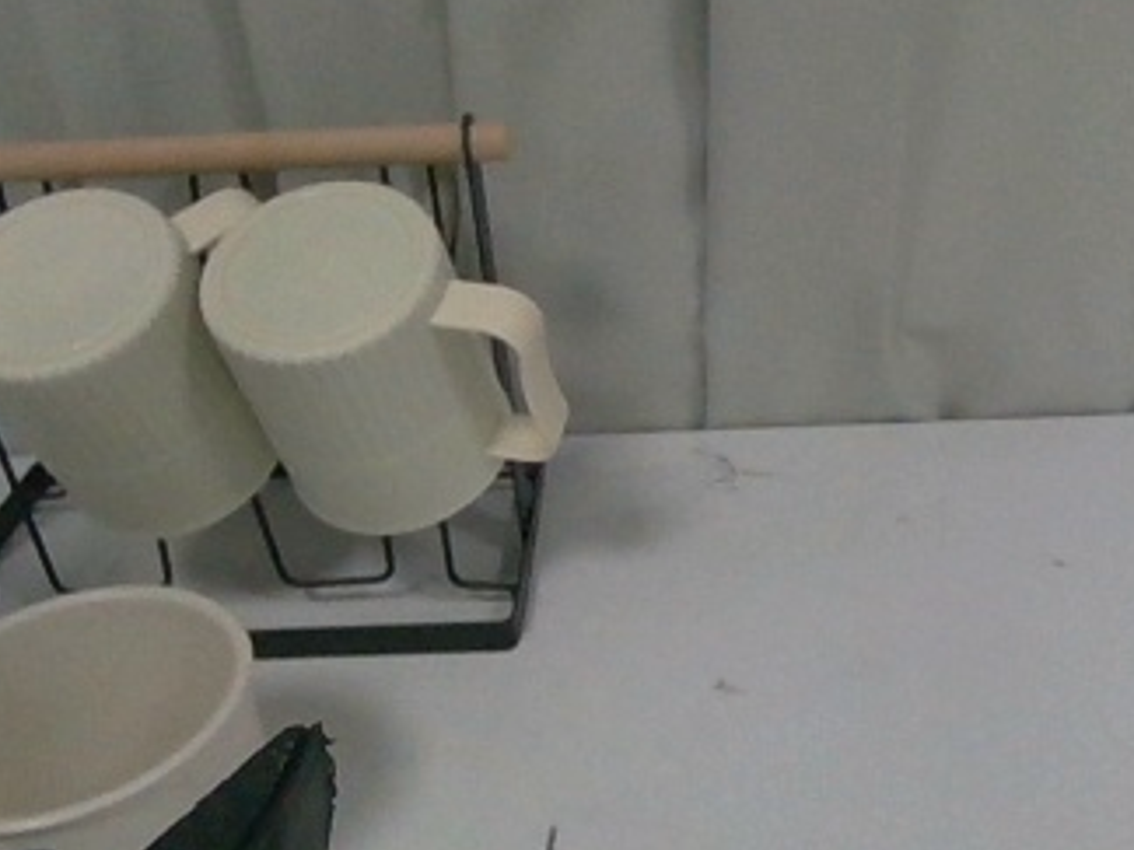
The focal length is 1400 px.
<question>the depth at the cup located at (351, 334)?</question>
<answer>40.9 cm</answer>
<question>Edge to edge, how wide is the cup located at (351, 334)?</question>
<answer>8.3 cm</answer>
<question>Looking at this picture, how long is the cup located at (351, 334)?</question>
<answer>11.8 cm</answer>
